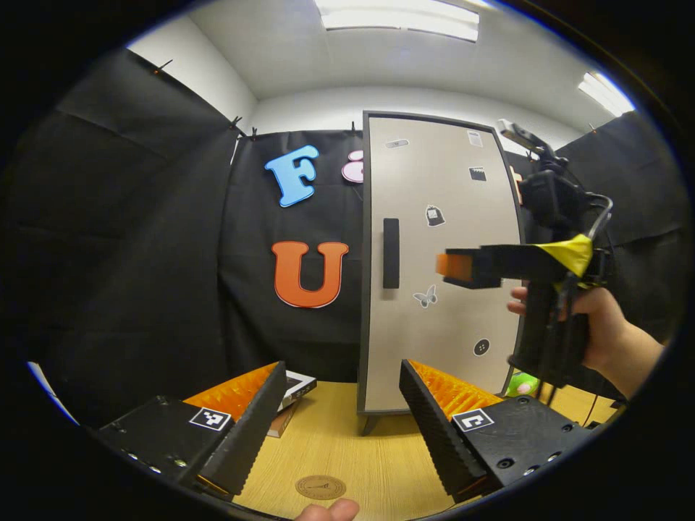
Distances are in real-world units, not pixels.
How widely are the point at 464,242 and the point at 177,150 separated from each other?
0.995 m

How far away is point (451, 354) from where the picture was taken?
1.337 feet

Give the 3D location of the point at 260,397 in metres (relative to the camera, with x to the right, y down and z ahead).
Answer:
(-0.046, 0.082, 0.095)

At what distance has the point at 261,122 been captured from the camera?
54.01 inches

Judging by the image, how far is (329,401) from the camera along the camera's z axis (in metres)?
0.603

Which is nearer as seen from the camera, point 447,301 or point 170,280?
point 447,301

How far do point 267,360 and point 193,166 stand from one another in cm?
93.3

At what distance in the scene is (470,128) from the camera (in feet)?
1.546

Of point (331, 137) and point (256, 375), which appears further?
point (331, 137)

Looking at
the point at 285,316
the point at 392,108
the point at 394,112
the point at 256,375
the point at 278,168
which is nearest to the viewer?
the point at 256,375

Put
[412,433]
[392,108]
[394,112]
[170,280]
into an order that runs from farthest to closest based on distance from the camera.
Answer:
[392,108] → [170,280] → [394,112] → [412,433]

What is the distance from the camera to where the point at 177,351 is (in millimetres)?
597

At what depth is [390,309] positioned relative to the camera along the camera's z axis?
0.426 m

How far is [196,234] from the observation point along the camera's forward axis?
2.392 ft

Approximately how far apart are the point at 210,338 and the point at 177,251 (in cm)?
38.8

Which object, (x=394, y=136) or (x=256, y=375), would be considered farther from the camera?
(x=394, y=136)

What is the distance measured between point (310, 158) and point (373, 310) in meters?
0.902

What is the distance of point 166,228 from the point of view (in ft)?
2.014

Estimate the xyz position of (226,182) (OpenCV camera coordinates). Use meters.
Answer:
(-0.534, -0.389, 0.867)

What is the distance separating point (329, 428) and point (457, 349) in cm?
40.5

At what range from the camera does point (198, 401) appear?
7.7 cm

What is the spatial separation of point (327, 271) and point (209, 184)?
2.093 ft

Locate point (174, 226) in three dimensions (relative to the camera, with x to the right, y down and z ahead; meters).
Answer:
(-0.611, -0.139, 0.640)
